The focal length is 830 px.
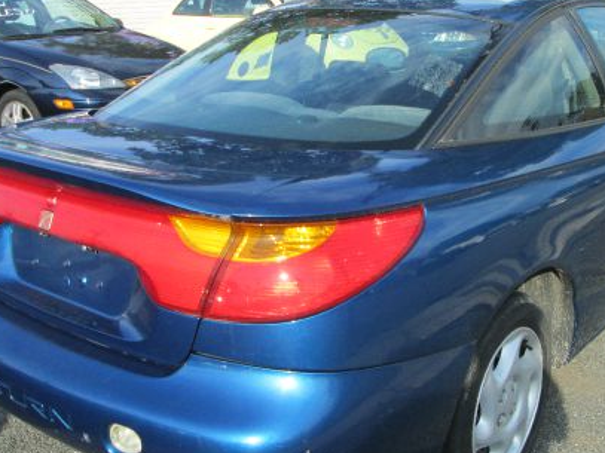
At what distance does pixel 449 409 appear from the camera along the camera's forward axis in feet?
7.33

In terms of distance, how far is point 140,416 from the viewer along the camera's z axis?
2.05 meters

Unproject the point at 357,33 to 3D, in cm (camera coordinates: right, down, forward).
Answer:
(20, -71, 305)

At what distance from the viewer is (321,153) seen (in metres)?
2.34

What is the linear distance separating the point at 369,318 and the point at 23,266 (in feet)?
3.57

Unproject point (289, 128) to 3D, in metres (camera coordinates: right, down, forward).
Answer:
(-0.04, -0.31, 2.61)

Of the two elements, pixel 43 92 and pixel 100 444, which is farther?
pixel 43 92

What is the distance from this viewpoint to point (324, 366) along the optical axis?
1.95m

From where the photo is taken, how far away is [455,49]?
280cm

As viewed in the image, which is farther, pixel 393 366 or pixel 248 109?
pixel 248 109

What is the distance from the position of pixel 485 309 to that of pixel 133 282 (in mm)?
953

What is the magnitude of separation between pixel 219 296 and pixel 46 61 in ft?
16.7

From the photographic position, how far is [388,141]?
7.93 ft

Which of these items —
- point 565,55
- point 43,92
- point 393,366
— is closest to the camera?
point 393,366

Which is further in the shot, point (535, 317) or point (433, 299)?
point (535, 317)

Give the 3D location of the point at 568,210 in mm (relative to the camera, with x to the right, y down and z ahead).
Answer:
(860, -53, 2657)

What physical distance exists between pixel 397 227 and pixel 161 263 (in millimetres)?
587

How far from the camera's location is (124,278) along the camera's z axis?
2173mm

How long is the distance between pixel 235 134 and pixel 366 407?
1.00 metres

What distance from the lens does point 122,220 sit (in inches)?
83.3

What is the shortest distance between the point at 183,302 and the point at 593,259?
5.19 feet

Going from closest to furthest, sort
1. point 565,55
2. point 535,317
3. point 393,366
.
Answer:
point 393,366 → point 535,317 → point 565,55

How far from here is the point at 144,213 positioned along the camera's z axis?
6.80 ft
